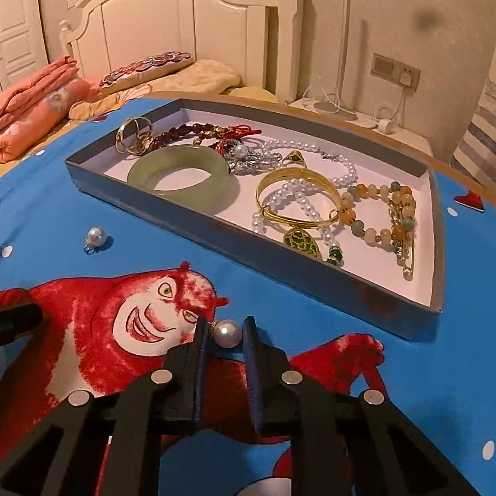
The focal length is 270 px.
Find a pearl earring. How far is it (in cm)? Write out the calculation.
Pixel: (226, 333)
Opposite edges: (227, 319), (227, 348)
Size in the image = 348 - 319 = 29 px
Physical size ≈ 1.4 cm
Distance = focal length × physical size / size in the image = 270 × 1.4 / 29 = 13.0 cm
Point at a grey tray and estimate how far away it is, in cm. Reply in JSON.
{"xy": [264, 252], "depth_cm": 13.6}
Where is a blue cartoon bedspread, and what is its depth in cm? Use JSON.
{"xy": [437, 364], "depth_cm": 10.7}
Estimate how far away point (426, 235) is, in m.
0.151
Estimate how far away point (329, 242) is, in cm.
15.6
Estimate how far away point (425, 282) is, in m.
0.126
